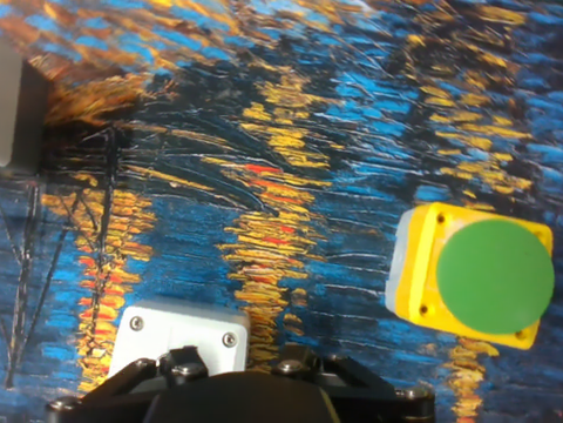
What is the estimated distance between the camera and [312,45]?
0.380 metres

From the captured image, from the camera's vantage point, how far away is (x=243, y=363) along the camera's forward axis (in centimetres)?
29.3

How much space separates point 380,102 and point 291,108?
0.063 meters

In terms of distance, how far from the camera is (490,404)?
1.199 ft

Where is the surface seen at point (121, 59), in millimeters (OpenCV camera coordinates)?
(-115, -109, 375)

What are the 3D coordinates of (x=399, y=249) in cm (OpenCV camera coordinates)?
(7.7, 2.5, 35.5)

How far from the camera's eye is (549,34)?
15.14 inches

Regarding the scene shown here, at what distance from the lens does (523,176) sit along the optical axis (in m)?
0.377

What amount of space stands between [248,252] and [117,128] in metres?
0.128

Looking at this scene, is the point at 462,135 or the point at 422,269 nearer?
the point at 422,269

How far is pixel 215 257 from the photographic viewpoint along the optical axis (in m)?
0.367

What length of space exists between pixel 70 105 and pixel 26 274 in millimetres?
124

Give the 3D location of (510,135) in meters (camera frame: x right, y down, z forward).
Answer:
(0.158, -0.052, 0.379)

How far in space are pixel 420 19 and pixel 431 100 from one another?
0.193ft

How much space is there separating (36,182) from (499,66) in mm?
336

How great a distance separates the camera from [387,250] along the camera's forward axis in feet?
1.217

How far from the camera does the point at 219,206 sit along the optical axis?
37.0 centimetres

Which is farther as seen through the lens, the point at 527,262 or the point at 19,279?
the point at 19,279

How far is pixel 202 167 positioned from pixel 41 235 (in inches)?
4.83

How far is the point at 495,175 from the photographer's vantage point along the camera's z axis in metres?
0.376

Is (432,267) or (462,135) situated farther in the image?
(462,135)
